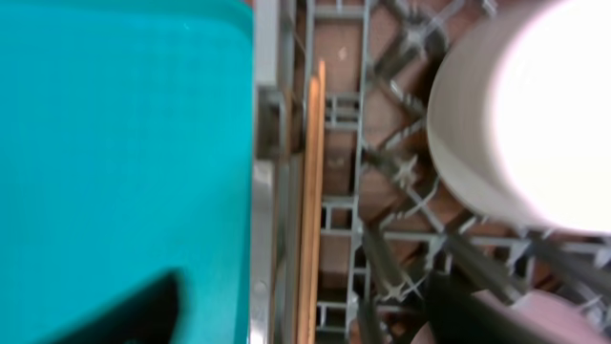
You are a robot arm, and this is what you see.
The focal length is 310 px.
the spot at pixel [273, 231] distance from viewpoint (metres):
0.13
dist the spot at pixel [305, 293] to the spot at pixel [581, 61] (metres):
0.18
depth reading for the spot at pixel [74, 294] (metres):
0.25
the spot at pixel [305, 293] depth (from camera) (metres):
0.20
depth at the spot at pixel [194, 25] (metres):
0.22
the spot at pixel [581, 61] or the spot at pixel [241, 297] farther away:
spot at pixel [241, 297]
